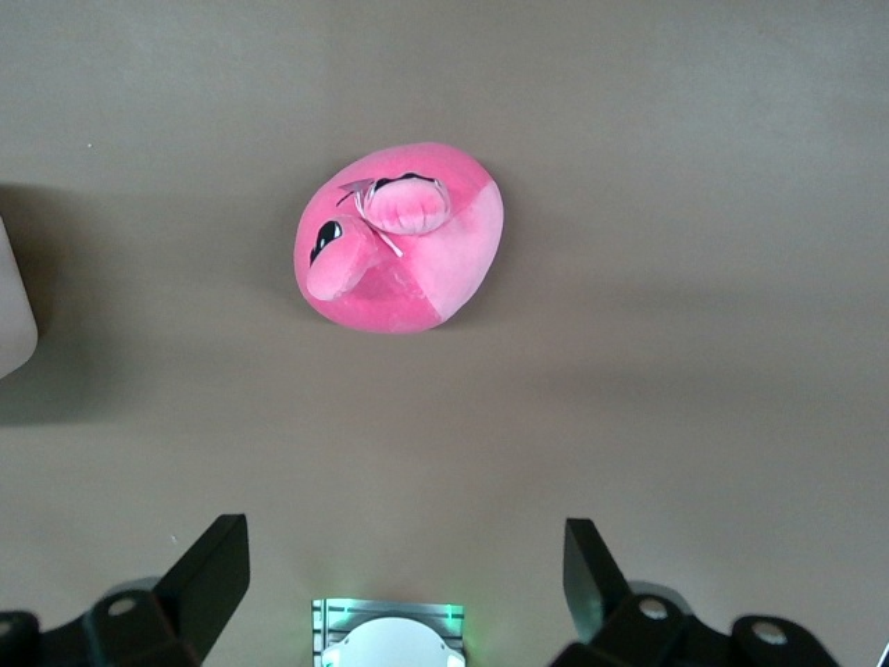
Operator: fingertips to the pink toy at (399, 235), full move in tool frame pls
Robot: Shift 0.021 m left, 0.104 m up and 0.227 m forward.
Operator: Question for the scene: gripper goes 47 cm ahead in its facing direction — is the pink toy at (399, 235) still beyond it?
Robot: No.
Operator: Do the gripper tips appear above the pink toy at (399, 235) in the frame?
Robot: No.
